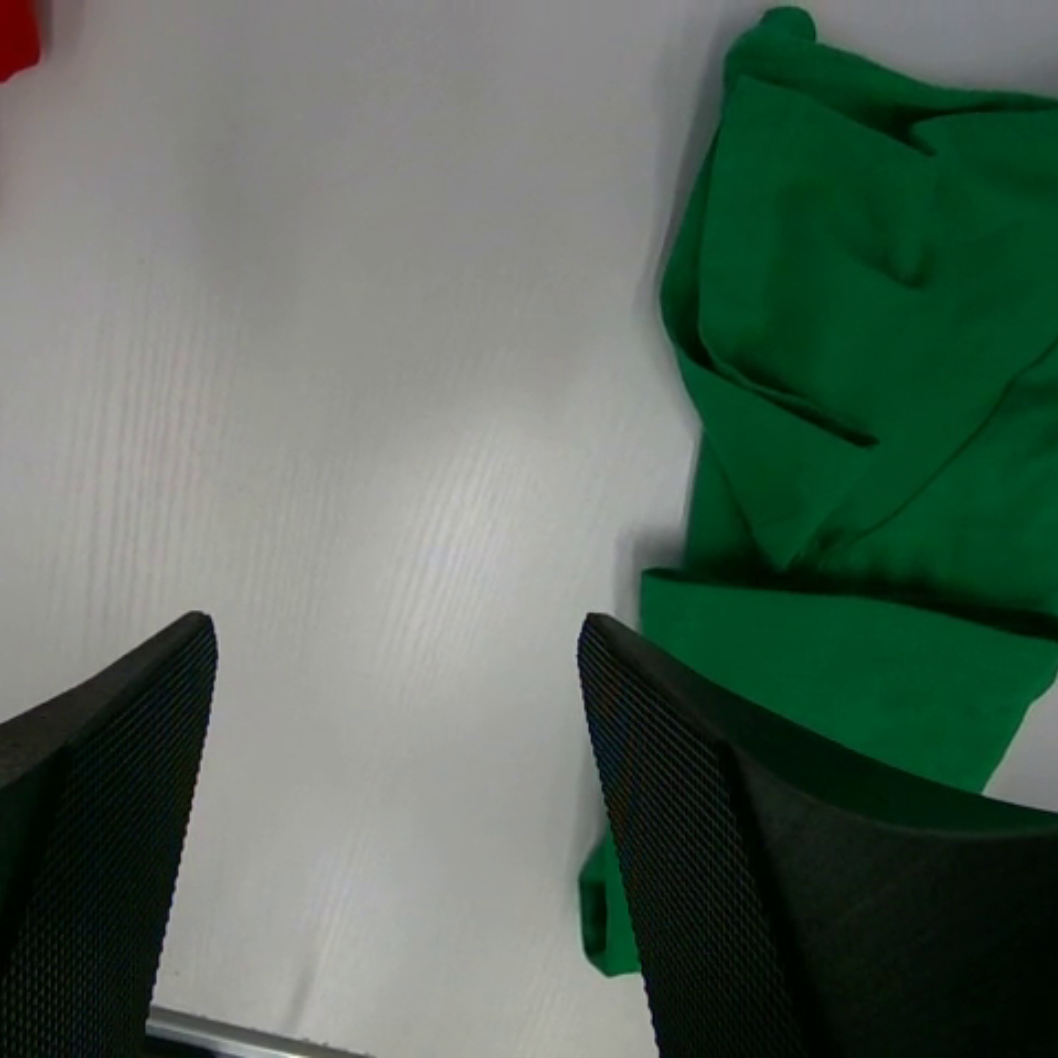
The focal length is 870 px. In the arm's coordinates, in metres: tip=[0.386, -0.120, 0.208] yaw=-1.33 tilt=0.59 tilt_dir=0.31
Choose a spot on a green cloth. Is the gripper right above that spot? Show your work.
Green cloth: at (889, 287)
Going straight down, the gripper lands at: (421, 439)
Offset right in the image ≈ 0.157 m
Offset up in the image ≈ 0.059 m
Image right, in the arm's axes = (cos(yaw), sin(yaw)) = (cos(-1.33), sin(-1.33)) = (0.238, -0.971)
Image up, in the arm's axes = (-sin(yaw), cos(yaw)) = (0.971, 0.238)
Move = offset right · image right + offset up · image up = 0.157 · (0.238, -0.971) + 0.059 · (0.971, 0.238) = (0.095, -0.138) m
Target = tip + move = (0.386, -0.120) + (0.095, -0.138) = (0.481, -0.258) m
Length of the move = √(0.095² + (-0.138)²) = 0.168 m
Lined up (within 0.02 m)? 0.168 ≥ 0.02, so no
